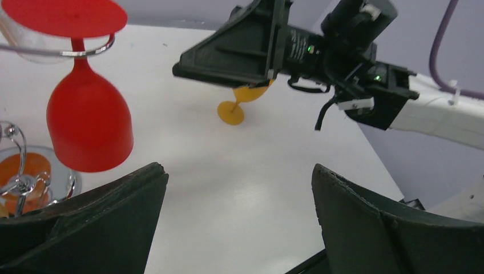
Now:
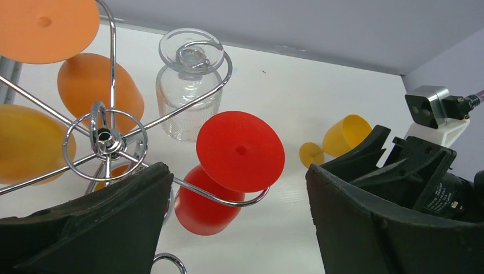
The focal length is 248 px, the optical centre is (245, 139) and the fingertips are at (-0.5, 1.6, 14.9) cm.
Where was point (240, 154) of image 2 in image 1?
[73, 19]
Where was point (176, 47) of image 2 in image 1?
out of view
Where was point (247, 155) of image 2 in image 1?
[82, 18]
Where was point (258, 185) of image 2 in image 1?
[100, 31]
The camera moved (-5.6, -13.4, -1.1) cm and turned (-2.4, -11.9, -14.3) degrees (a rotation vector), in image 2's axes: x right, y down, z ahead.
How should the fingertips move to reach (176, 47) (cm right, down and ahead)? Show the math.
Match in image 1: out of view, so can't triangulate
Depth by eye ≈ 21.1 cm
Right of the camera = (x − centre x) × depth / focal length = (176 − 245) × 21.1 / 248 = -5.9 cm
Down from the camera = (y − centre y) × depth / focal length = (47 − 139) × 21.1 / 248 = -7.8 cm
From the fingertips = (right, down, depth) − fingertips = (-5.9, -7.8, 21.1) − (-0.5, 1.6, 14.9) = (-5.4, -9.4, 6.2) cm
Between the fingers? no
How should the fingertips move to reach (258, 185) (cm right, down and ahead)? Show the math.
Match in image 1: (100, 31)
Lens distortion: small
With the camera's turn undone = (100, 31) rotated by (2.4, 11.9, 14.3) degrees = (189, 3)
Shift in y = 3 − 185 = -182 px
Pixels from centre = 3 − 139 = -136 px
Depth = (focal length × move down − pixels from centre × move ahead) / shift = (248 × (-13.4) − (-136) × (-1.1)) / (-182) = (-3323.2 − 149.6) / (-182) = -3472.8 / (-182) = 19.1 cm
Right of the camera = (x − centre x) × depth / focal length = (258 − 245) × 19.1 / 248 = 1.0 cm
Down from the camera = (y − centre y) × depth / focal length = (185 − 139) × 19.1 / 248 = 3.5 cm
From the fingertips = (right, down, depth) − fingertips = (1.0, 3.5, 19.1) − (-0.5, 1.6, 14.9) = (1.5, 1.9, 4.2) cm
Between the fingers? no
